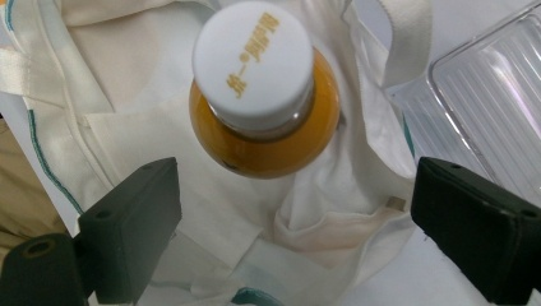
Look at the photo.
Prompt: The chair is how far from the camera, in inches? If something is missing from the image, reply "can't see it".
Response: can't see it

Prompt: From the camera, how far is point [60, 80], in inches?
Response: 7.0

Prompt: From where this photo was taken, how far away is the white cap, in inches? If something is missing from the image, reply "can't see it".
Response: 2.6

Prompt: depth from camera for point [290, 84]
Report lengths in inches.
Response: 2.6

